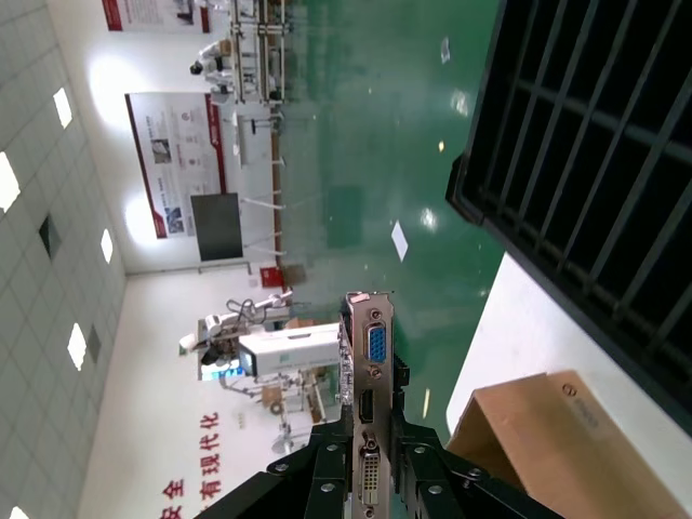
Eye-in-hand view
whether pixel <7, 159> is farther from the viewer than pixel <447, 128>
[1] No [2] Yes
[2]
Distance of pixel <145, 440> relative to pixel <7, 159>?
[1] 4.30 metres [2] 2.07 metres
[1]
Nearer to camera: pixel <145, 440>, or pixel <386, 251>?
[1] pixel <386, 251> [2] pixel <145, 440>
[1]
